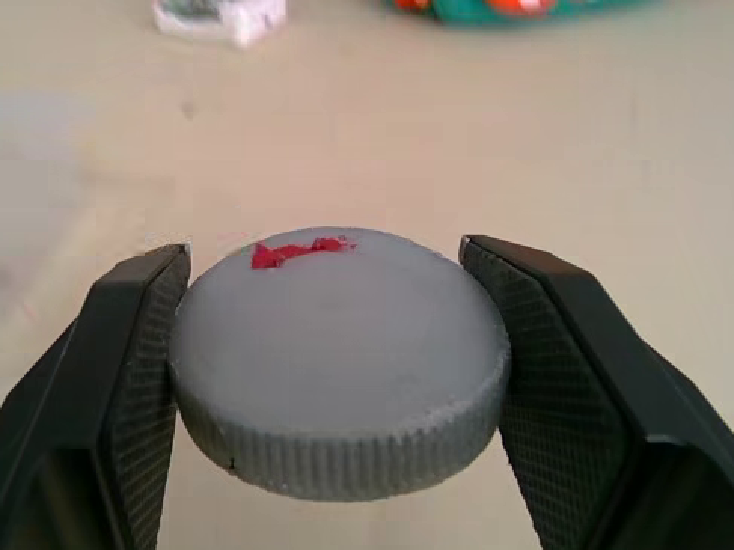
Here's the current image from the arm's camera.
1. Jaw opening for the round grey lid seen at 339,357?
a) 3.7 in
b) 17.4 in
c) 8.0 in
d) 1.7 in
d
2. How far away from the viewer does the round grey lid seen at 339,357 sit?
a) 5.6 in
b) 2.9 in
b
